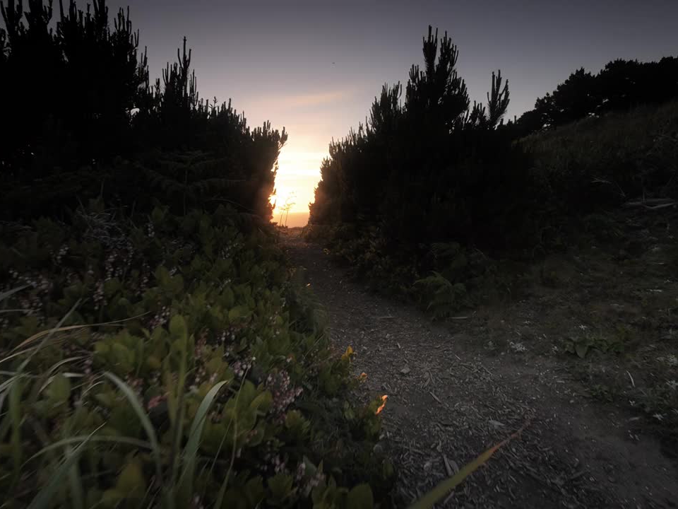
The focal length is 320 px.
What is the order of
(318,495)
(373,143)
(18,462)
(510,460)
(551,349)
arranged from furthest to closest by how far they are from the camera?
(373,143) > (551,349) > (510,460) > (318,495) > (18,462)

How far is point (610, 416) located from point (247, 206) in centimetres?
462

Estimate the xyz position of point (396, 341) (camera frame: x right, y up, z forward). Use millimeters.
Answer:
(784, -1256, 4691)

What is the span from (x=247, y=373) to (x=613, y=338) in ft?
14.2

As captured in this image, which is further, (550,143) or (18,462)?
(550,143)

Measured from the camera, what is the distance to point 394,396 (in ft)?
11.5

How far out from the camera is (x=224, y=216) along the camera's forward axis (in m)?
3.43

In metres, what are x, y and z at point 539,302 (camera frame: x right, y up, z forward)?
(2.93, -0.72, 5.07)

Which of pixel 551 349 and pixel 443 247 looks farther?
pixel 443 247

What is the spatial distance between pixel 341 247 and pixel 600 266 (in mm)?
4549

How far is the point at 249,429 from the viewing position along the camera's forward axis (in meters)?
1.10

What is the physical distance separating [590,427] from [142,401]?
145 inches

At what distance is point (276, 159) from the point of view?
618 centimetres

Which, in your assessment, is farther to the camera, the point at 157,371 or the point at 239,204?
the point at 239,204

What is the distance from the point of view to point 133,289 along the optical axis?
194 centimetres

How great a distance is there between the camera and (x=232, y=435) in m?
1.07

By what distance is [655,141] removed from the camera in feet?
24.7

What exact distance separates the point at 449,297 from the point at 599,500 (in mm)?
2937

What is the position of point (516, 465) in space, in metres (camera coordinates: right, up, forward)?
(1.37, -1.66, 2.66)

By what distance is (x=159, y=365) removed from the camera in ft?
3.99

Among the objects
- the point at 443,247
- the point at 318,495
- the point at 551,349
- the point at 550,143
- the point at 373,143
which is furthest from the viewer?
the point at 550,143

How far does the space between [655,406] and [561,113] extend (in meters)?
15.3

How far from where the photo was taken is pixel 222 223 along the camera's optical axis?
335 centimetres
